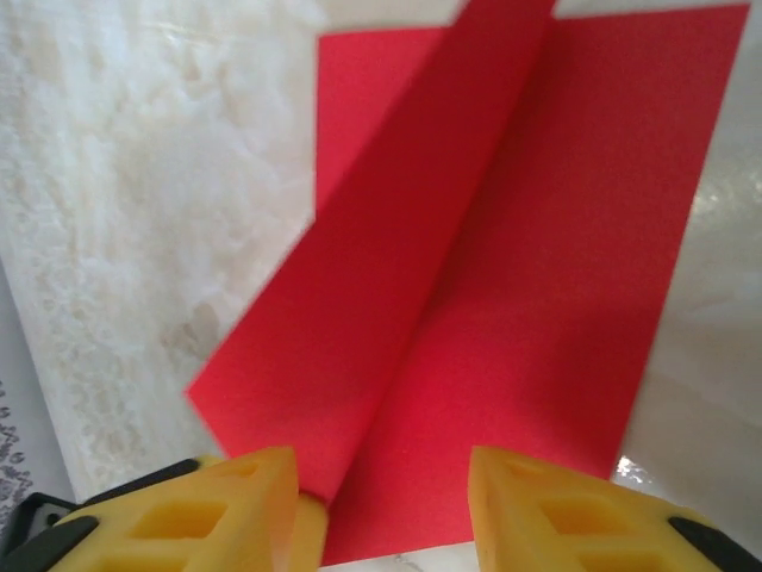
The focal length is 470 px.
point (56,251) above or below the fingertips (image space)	above
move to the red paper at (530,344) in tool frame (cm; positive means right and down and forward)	[3.2, -1.7, 1.8]
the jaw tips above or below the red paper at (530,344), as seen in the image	below
